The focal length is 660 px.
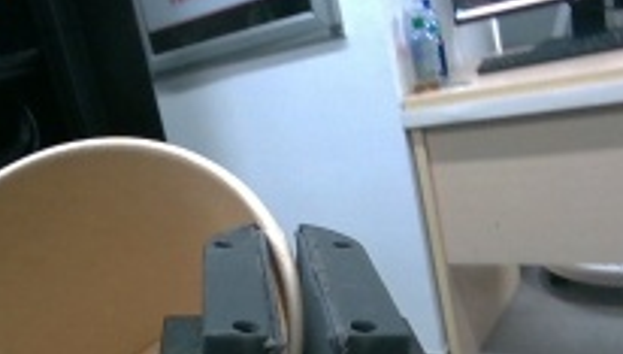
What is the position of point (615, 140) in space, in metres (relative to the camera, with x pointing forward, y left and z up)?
(1.398, -0.592, 0.067)

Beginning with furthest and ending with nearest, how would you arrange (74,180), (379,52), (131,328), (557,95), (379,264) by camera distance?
(379,264), (379,52), (557,95), (131,328), (74,180)

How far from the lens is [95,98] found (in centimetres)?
161.9

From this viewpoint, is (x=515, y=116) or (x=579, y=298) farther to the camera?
(x=579, y=298)

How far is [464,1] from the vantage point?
183.3 centimetres

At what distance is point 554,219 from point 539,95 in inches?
11.01

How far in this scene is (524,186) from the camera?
151.5cm

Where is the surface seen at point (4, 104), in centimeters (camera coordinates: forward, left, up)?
(158.5, 77.0, 18.5)

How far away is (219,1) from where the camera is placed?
1.684 m

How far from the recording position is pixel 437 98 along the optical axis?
1545mm

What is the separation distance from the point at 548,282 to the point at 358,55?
106.7 cm

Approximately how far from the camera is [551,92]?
140.3cm

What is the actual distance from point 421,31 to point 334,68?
212 mm

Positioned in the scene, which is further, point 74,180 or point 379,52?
point 379,52

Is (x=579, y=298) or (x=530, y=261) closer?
(x=530, y=261)

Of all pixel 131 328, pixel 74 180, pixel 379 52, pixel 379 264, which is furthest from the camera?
pixel 379 264

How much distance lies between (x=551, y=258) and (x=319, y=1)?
2.561 feet

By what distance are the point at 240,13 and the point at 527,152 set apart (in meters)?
0.752

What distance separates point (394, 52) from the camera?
5.090ft

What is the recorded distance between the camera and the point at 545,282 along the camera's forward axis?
2175 millimetres

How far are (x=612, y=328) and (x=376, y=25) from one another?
40.83 inches

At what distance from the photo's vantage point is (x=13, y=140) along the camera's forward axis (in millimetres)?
1603

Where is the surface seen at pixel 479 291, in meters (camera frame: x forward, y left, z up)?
(1.864, -0.455, -0.320)
